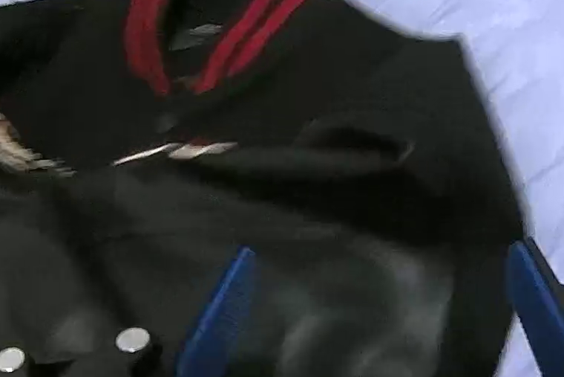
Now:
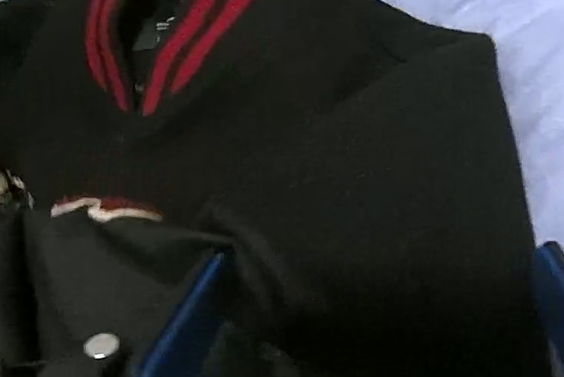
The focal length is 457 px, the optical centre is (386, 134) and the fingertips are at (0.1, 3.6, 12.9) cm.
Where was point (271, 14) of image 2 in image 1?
[303, 25]
